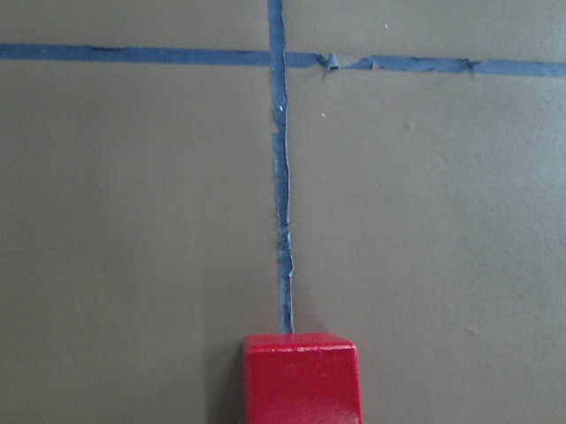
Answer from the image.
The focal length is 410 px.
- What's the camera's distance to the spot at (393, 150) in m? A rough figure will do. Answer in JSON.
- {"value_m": 0.25}
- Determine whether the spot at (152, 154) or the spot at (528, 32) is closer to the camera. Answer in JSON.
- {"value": "spot at (152, 154)"}
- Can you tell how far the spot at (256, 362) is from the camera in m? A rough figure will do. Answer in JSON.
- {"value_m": 0.17}
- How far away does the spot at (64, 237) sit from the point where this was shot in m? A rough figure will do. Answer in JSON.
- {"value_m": 0.22}
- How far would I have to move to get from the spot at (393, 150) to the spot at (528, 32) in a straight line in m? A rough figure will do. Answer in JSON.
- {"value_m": 0.13}
